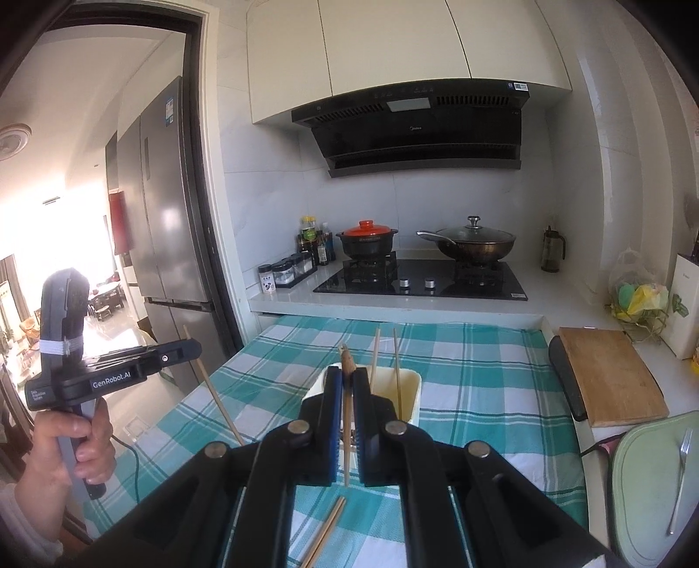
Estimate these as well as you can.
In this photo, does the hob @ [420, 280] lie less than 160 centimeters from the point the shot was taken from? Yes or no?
yes
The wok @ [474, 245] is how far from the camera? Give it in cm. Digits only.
79.0
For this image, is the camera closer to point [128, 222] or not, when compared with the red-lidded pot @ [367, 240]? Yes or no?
no
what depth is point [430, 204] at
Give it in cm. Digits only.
115.8
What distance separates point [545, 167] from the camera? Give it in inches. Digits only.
33.6
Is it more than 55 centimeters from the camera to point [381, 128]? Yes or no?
yes
